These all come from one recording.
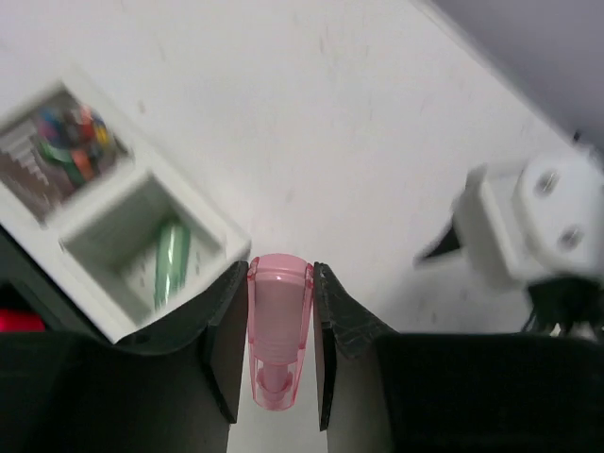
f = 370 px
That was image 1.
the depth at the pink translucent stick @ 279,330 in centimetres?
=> Depth: 14.5 cm.
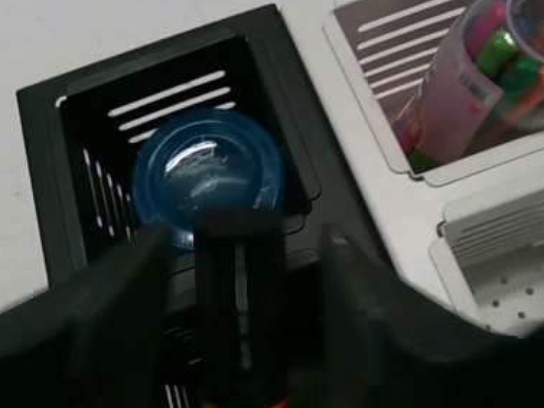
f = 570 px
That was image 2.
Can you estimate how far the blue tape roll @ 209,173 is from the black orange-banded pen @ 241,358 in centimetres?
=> ~9.8 cm
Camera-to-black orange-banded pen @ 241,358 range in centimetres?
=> About 14.8 cm from the camera.
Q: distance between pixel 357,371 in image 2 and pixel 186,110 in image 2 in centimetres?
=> Estimated: 16.9 cm.
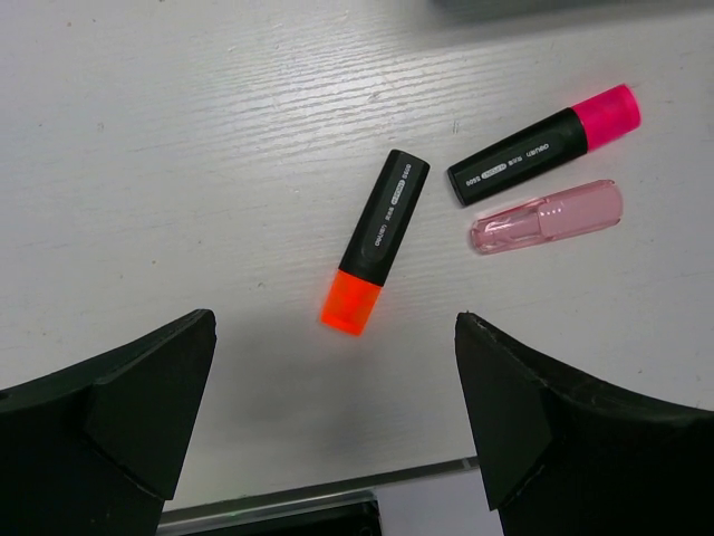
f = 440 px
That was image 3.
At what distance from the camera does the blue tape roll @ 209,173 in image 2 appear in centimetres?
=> Looks like 22.9 cm.
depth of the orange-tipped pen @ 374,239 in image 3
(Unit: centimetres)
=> Somewhere near 24.0 cm.
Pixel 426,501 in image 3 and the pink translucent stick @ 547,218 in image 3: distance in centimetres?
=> Just about 19.1 cm.
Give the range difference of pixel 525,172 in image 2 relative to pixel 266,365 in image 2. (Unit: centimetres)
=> Looks like 3.4 cm.
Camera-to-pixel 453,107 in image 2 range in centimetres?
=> Around 19.7 cm.
